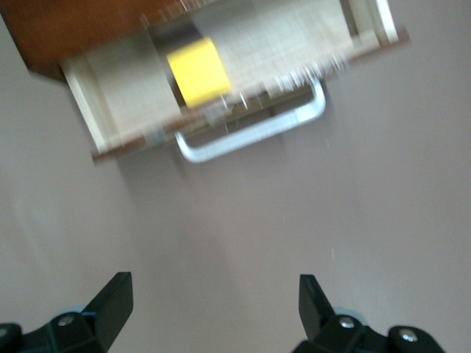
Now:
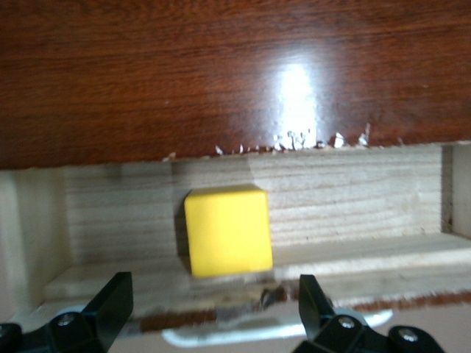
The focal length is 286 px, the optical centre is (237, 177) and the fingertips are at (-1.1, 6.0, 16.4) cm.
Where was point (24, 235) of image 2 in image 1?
[90, 106]
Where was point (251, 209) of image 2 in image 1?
[207, 55]
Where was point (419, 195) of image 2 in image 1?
[327, 20]
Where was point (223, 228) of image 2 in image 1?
[195, 72]
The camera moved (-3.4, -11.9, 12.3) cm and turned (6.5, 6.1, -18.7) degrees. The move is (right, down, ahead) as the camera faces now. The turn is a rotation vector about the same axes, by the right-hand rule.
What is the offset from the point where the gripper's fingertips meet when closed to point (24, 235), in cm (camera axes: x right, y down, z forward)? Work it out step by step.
Same point in image 1: (90, 106)
Lens distortion: small
With the camera's turn undone = (90, 106) rotated by (-6.5, -6.1, 18.7) degrees = (82, 87)
Parallax in y = 87 - 235 = -148 px
Pixels from centre = 87 - 177 = -90 px
Depth = (focal length * move down - pixels from centre * move ahead) / parallax = (286 * (-11.9) - (-90) * 12.3) / (-148) = (-3403.4 - (-1107)) / (-148) = -2296.4 / (-148) = 15.5 cm
Right of the camera ≈ -11.7 cm
Down from the camera ≈ 3.2 cm
From the fingertips = (right, down, depth) - fingertips = (-11.7, 3.2, 15.5) - (-1.1, 6.0, 16.4) = (-10.6, -2.8, -0.9) cm
Would closing now pinch that exact spot? no
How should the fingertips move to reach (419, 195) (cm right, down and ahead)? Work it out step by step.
Same point in image 1: (327, 20)
Lens distortion: small
With the camera's turn undone = (327, 20) rotated by (-6.5, -6.1, 18.7) degrees = (328, 93)
Parallax in y = 93 - 195 = -102 px
Pixels from centre = 93 - 177 = -84 px
Depth = (focal length * move down - pixels from centre * move ahead) / parallax = (286 * (-11.9) - (-84) * 12.3) / (-102) = (-3403.4 - (-1033.2)) / (-102) = -2370.2 / (-102) = 23.2 cm
Right of the camera ≈ 15.0 cm
Down from the camera ≈ 1.4 cm
From the fingertips = (right, down, depth) - fingertips = (15.0, 1.4, 23.2) - (-1.1, 6.0, 16.4) = (16.1, -4.6, 6.8) cm
Would closing now pinch that exact spot? no
